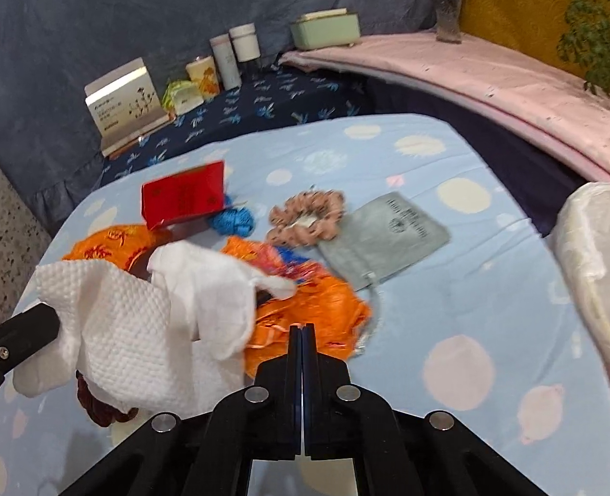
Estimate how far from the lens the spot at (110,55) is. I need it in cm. 60.8
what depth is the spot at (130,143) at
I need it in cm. 65.6
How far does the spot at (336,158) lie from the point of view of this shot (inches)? 13.2
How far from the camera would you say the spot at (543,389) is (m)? 0.123
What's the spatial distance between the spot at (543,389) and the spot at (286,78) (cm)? 94.0
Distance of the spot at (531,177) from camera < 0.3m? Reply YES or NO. NO
